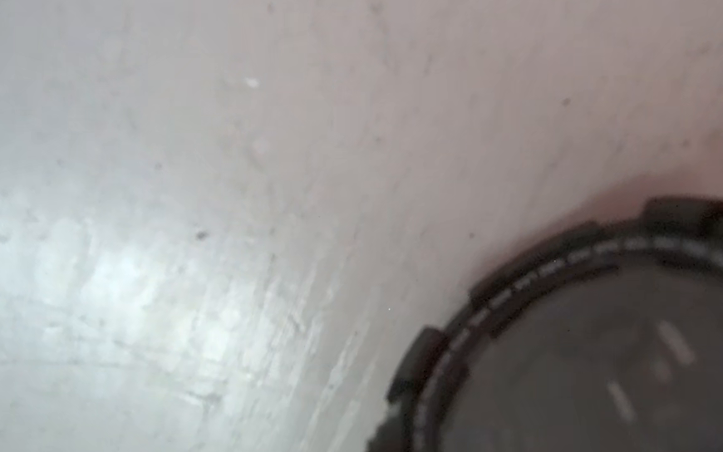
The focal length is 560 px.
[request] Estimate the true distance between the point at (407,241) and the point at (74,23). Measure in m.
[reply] 0.049 m
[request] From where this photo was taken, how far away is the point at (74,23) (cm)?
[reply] 7.6 cm
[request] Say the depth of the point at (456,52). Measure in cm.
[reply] 7.1 cm
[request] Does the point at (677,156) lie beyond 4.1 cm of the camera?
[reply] Yep
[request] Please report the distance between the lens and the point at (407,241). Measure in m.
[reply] 0.080 m
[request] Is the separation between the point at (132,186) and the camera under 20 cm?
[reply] Yep
